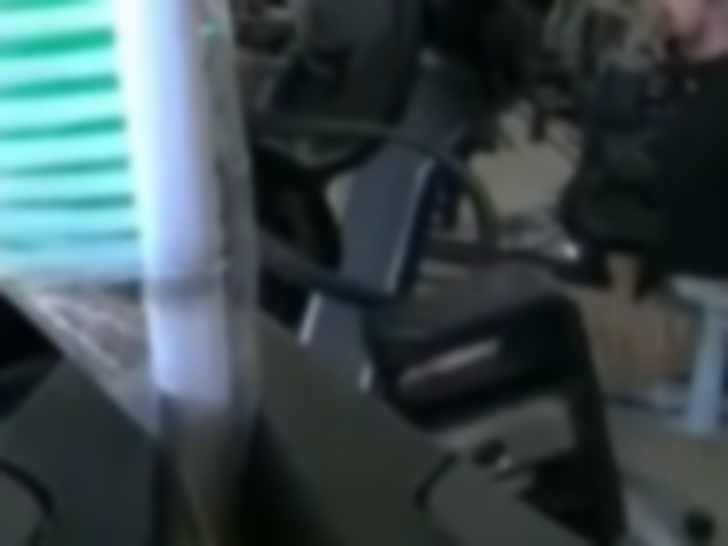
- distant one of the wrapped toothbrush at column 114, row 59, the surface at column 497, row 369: surface at column 497, row 369
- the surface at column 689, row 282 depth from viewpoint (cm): 238.2
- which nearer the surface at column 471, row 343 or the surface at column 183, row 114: surface at column 183, row 114
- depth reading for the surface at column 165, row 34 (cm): 7.8
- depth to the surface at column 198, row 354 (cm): 8.3
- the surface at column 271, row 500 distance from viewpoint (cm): 8.1
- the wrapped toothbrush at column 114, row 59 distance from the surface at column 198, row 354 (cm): 2.1
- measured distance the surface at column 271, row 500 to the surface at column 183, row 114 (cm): 2.7
